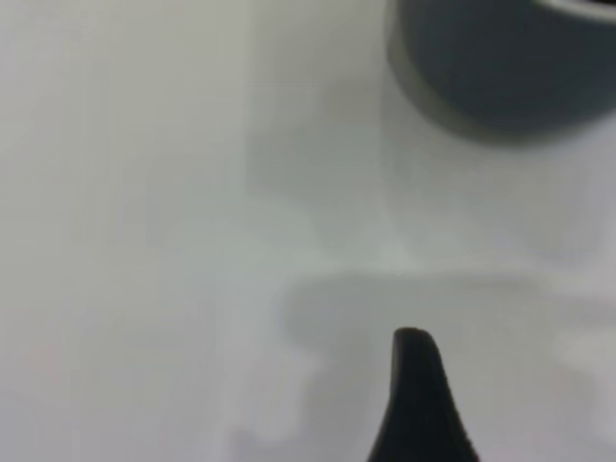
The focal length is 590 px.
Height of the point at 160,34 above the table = 0.00 metres
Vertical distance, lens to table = 0.23 metres
